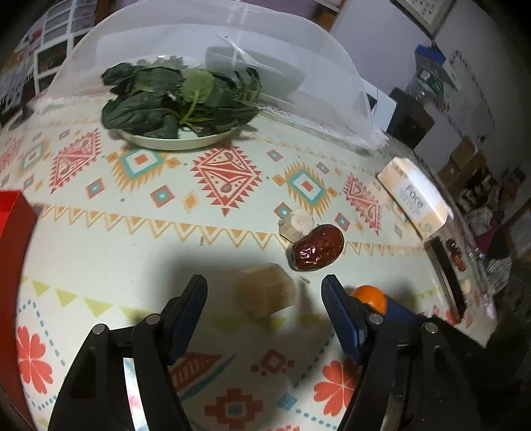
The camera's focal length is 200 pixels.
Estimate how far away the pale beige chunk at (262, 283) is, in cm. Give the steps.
True size ≈ 3.2 cm
Opposite edges: (253, 266), (277, 312)
Size in pixels = √((277 − 253)² + (312 − 266)²) = 52 px
Distance from the camera = focal length × true size ÷ size in pixels = 200 × 3.2 ÷ 52 = 12.3 cm
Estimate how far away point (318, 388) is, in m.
0.11
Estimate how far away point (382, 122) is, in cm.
77.9
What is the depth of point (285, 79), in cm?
25.1
